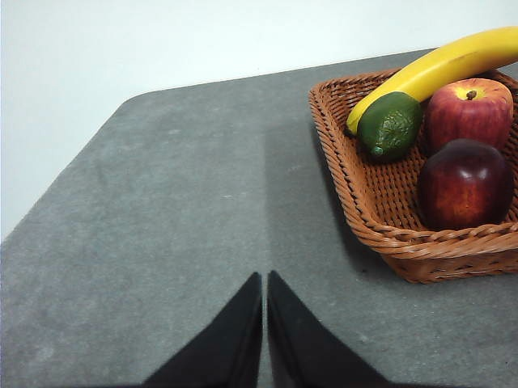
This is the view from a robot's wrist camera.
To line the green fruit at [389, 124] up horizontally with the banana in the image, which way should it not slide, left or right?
left
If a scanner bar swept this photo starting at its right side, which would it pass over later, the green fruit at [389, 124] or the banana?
the green fruit
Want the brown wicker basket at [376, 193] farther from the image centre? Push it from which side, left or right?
left
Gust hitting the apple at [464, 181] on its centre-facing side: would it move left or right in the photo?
right
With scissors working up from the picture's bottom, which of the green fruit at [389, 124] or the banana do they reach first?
the green fruit
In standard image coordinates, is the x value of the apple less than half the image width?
no
